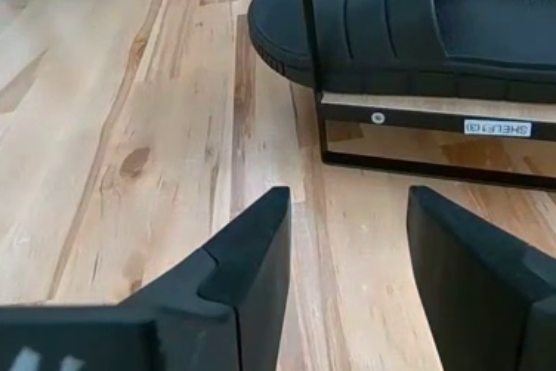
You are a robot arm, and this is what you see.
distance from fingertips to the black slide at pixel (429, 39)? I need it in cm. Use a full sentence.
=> The straight-line distance between the gripper tips and the black slide at pixel (429, 39) is 15.8 centimetres.
